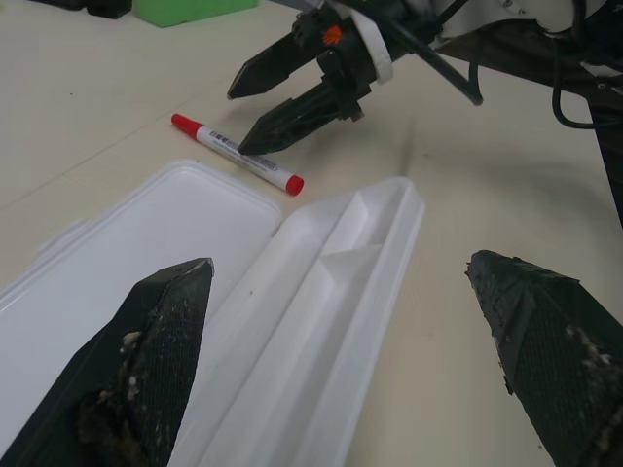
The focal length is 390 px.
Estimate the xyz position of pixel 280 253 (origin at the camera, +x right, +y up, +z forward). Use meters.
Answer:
(-0.021, -0.012, 0.249)

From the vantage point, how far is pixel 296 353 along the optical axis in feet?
0.652

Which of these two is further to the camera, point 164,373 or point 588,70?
point 588,70

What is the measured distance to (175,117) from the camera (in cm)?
34.0

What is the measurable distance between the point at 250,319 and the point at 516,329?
153 mm

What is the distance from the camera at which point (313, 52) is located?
0.276m

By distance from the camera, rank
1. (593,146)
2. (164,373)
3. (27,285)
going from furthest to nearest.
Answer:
(593,146)
(27,285)
(164,373)

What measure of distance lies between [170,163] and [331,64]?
142mm

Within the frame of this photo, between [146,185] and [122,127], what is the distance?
3.60 inches

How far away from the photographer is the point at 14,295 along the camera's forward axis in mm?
199

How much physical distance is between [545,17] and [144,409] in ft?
1.035

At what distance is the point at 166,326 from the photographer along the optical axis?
72 mm

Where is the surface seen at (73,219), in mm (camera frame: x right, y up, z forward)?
(-151, 9, 242)

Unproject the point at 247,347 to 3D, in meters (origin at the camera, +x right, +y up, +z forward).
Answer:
(-0.034, -0.059, 0.199)

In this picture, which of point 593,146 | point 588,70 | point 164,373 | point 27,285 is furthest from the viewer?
point 593,146

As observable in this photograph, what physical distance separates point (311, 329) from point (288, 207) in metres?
0.107

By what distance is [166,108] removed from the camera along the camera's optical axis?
36.3 cm

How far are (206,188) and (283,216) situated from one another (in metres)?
0.061

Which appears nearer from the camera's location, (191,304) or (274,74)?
(191,304)

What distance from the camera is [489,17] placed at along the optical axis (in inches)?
10.17

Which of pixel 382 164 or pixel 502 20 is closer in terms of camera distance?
pixel 502 20

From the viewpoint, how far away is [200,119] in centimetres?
35.8

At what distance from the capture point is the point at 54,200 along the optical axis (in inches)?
9.95
